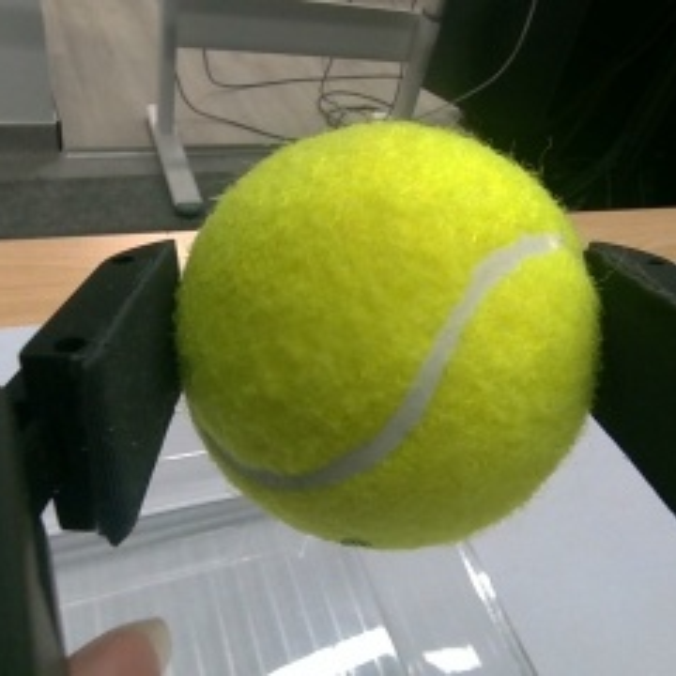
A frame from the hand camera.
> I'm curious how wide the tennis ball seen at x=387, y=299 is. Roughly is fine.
66 mm
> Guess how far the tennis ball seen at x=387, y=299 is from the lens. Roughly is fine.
81 mm
